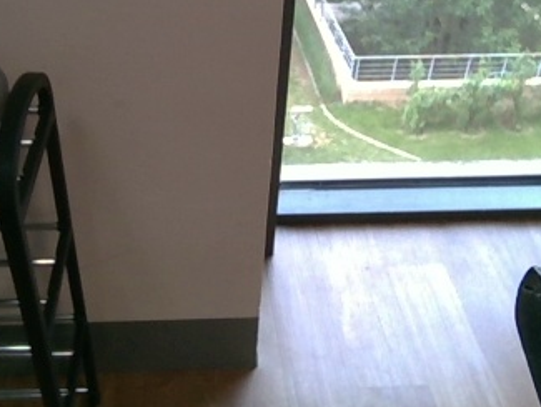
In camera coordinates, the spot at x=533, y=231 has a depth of one hundred thirty-five centimetres.
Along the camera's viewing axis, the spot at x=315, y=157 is one hundred twenty-six centimetres out.
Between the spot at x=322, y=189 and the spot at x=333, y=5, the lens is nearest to the spot at x=333, y=5.
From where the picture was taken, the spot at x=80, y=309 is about seventy-nine centimetres away.
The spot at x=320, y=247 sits one hundred twenty-five centimetres from the camera.
